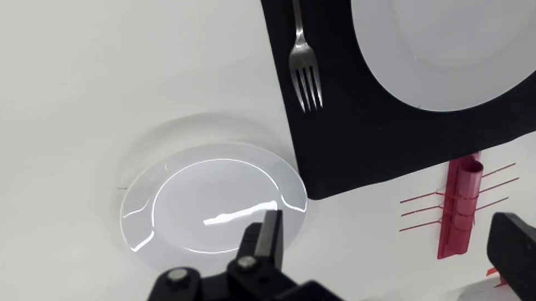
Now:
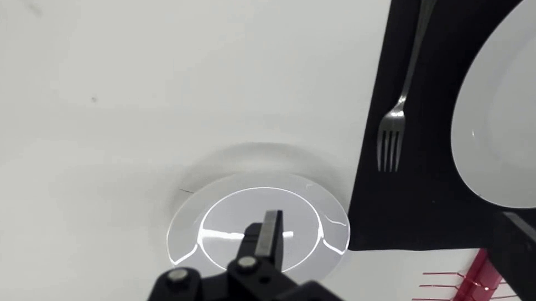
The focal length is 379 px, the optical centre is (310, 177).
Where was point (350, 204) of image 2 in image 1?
[295, 155]
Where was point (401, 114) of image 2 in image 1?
[306, 46]
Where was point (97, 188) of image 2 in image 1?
[36, 208]
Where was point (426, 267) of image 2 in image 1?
[401, 194]
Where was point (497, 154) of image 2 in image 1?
[423, 59]
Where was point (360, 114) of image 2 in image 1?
[264, 58]
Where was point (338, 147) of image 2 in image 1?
[257, 100]
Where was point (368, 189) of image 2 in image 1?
[306, 134]
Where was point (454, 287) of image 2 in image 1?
[438, 207]
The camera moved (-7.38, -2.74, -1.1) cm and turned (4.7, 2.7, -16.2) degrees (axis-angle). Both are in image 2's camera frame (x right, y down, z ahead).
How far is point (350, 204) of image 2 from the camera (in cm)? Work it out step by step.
In image 1: (295, 155)
Lens distortion: small
Corrected for the turn = (295, 155) rotated by (-4.7, -2.7, 16.2) degrees = (280, 180)
Parallax in x = 280 - 350 = -70 px
Pixels from centre = 280 - 310 = -30 px
Depth = (focal length * move right - pixels from centre * move ahead) / parallax = (379 * (-7.38) - (-30) * (-1.1)) / (-70) = (-2797.02 - 33) / (-70) = -2830.02 / (-70) = 40.4 cm
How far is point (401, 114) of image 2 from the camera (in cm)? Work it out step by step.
In image 1: (306, 46)
Lens distortion: small
Corrected for the turn = (306, 46) rotated by (-4.7, -2.7, 16.2) degrees = (320, 81)
Parallax in x = 320 - 401 = -81 px
Pixels from centre = 320 - 310 = 10 px
Depth = (focal length * move right - pixels from centre * move ahead) / parallax = (379 * (-7.38) - 10 * (-1.1)) / (-81) = (-2797.02 - (-11)) / (-81) = -2786.02 / (-81) = 34.4 cm
